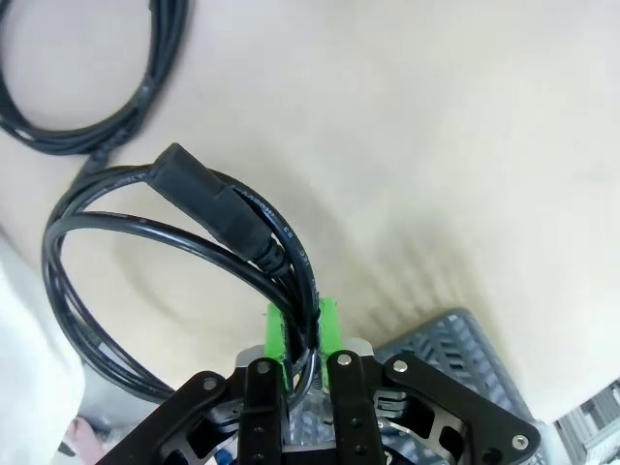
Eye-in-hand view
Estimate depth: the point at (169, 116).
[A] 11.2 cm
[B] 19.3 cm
[B] 19.3 cm
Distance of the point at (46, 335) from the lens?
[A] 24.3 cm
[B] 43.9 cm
[A] 24.3 cm
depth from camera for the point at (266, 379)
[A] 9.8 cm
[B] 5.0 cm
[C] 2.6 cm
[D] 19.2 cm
[A] 9.8 cm
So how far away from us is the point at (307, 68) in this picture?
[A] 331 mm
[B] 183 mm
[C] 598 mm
[B] 183 mm
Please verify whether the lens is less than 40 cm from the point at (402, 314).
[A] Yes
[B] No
[A] Yes
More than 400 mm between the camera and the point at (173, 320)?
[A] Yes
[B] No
[B] No
